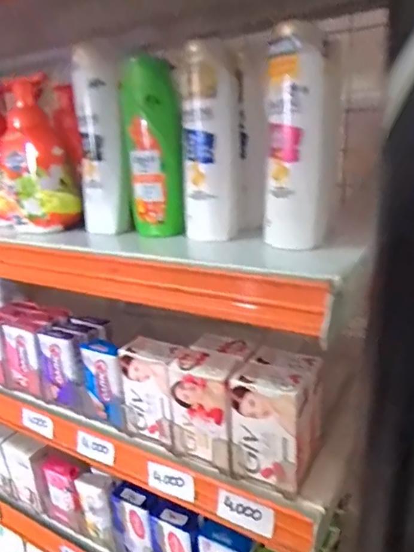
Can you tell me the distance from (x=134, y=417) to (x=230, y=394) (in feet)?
0.438

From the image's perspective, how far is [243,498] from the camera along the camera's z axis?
37.4 centimetres

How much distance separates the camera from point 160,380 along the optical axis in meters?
0.405

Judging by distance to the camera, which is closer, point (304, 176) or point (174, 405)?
point (304, 176)

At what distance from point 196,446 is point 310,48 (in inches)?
13.54

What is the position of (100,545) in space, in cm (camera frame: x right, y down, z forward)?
(-13.9, 35.0, 55.9)

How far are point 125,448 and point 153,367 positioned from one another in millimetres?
112

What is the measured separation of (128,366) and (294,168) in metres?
0.238

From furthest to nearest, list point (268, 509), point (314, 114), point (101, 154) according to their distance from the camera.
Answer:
point (101, 154) > point (268, 509) > point (314, 114)

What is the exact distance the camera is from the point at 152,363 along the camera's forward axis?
0.402 metres

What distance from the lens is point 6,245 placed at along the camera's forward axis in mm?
456

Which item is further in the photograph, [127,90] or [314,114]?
[127,90]

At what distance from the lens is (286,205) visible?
34.9 centimetres

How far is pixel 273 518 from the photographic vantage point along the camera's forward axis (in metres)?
0.359

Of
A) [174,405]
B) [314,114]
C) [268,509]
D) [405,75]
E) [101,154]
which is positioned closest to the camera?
[405,75]

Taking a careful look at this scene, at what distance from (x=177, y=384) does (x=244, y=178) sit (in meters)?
0.211

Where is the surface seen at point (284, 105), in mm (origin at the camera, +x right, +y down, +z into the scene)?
(60, -133, 334)

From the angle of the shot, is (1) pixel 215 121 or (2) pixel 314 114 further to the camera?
(1) pixel 215 121

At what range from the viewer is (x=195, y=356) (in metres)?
0.392

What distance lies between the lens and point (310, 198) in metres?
0.343

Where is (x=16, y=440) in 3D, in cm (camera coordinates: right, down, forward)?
(-27.7, 23.9, 62.3)

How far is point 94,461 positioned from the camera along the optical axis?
474mm

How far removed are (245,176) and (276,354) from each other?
180mm
